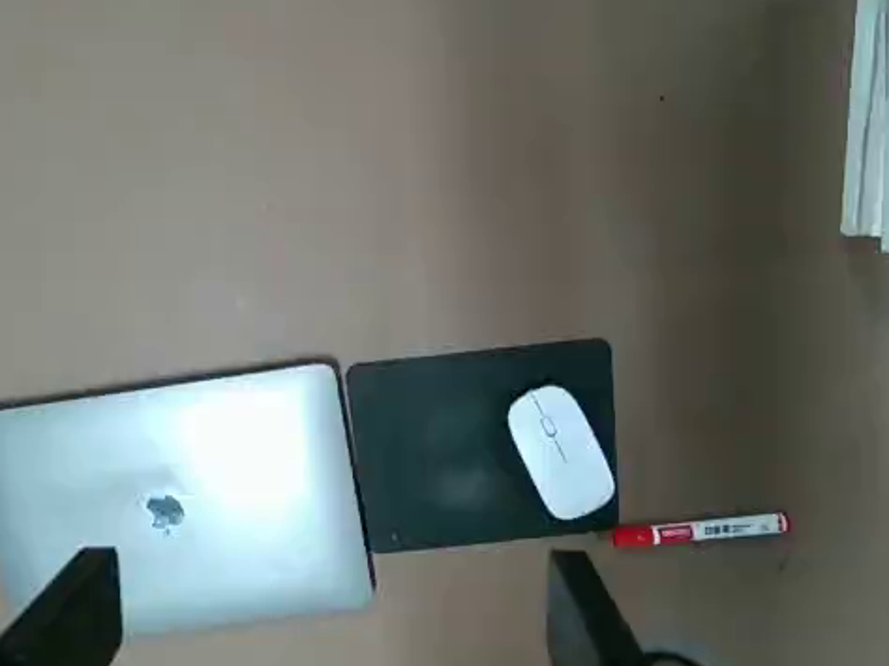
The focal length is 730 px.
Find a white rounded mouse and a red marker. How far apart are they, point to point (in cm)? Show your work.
White rounded mouse: pixel (556, 443), depth ≈ 55.7 cm
Red marker: pixel (760, 524), depth ≈ 58.7 cm
Offset in the image plane ≈ 18.8 cm
Depth offset = 58.7 - 55.7 = 3.0 cm
Straight-line distance = √(offset in the image plane² + depth offset²) = √(18.8² + 3.0²) = 19.0 cm
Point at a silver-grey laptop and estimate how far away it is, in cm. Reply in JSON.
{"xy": [214, 481], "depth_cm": 57.9}
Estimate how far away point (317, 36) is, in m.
0.52
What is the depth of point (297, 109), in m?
0.53
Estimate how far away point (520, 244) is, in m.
0.55
